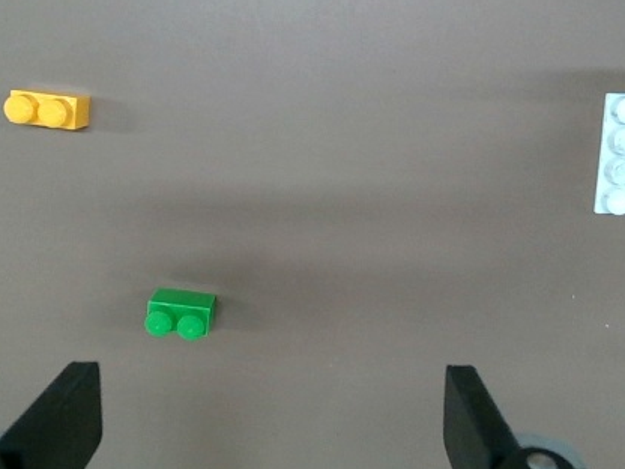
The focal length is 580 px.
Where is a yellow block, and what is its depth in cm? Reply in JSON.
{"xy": [62, 111], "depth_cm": 54.3}
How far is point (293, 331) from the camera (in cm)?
63.5
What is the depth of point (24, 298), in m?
0.621
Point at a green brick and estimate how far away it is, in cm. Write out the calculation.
Location: (185, 311)
Opposite edges: (148, 309), (213, 319)
Size in the image = √((213 - 148)² + (319 - 309)²) = 66 px
True size ≈ 6.6 cm
Depth = focal length · true size / size in the image = 580 · 6.6 / 66 = 58.0 cm
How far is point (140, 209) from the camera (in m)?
0.609
